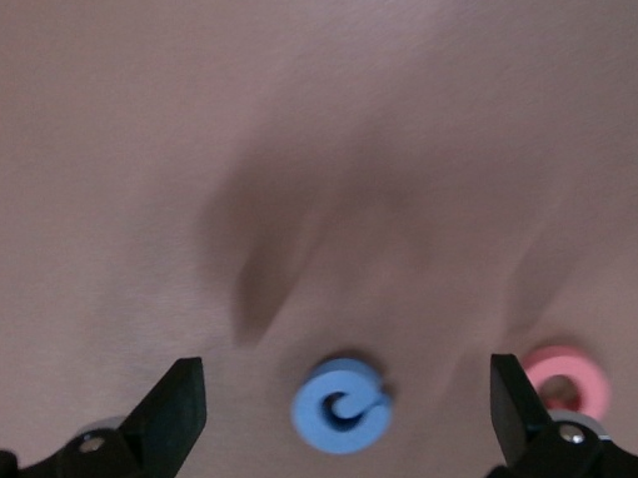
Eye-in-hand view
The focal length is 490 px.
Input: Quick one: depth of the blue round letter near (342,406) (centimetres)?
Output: 16.5 centimetres
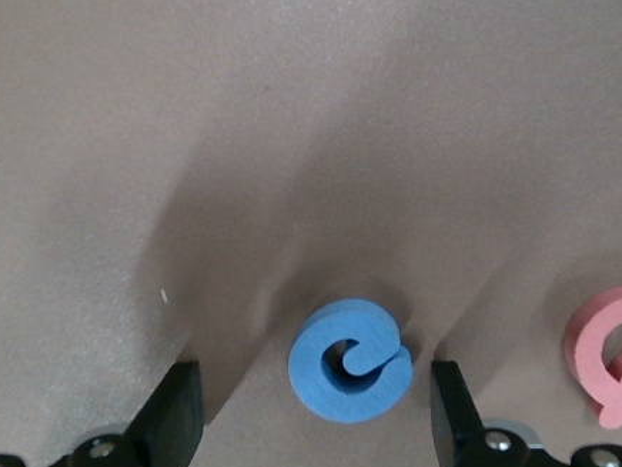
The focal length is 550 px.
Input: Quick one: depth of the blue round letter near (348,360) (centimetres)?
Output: 14.5 centimetres
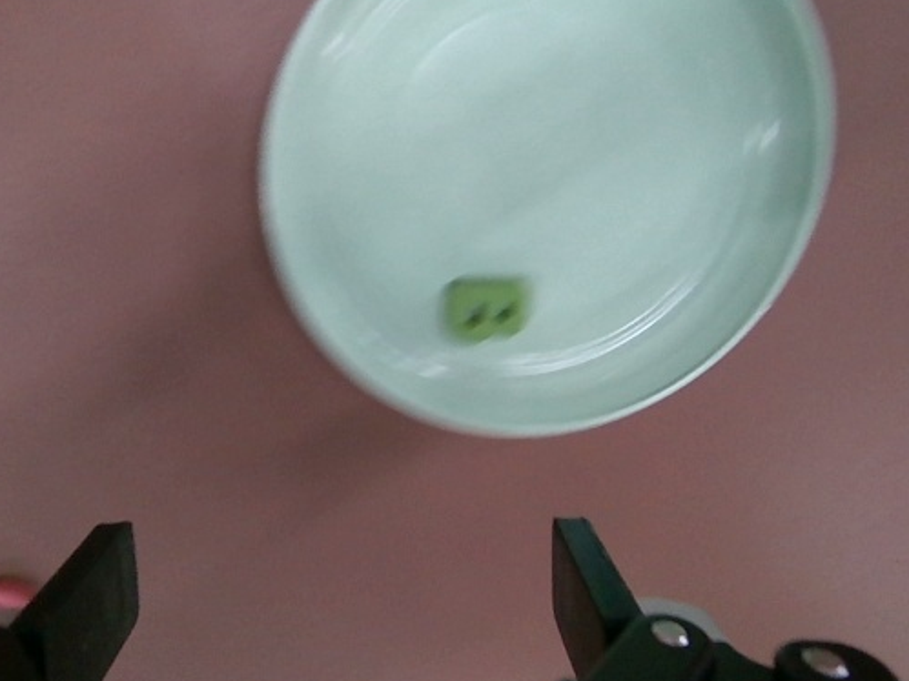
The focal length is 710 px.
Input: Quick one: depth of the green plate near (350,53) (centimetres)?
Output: 24.2 centimetres
